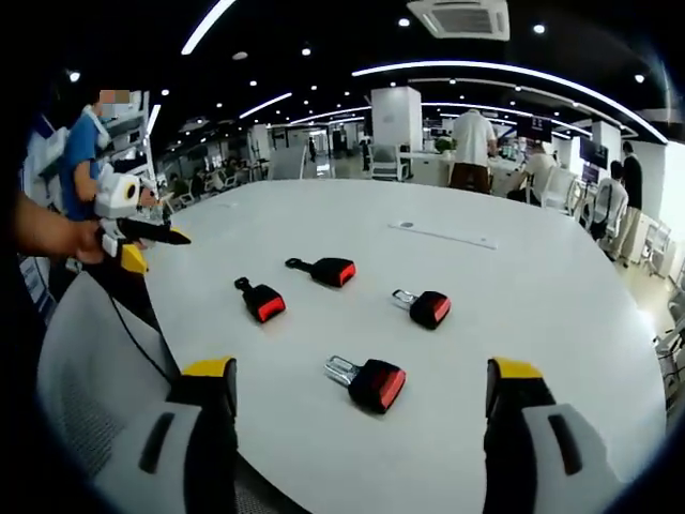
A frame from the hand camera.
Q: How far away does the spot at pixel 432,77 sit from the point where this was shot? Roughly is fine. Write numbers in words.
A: three hundred fifty-nine centimetres
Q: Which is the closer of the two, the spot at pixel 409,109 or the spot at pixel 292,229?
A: the spot at pixel 292,229
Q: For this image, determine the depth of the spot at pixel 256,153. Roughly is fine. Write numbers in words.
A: five hundred seventy-four centimetres
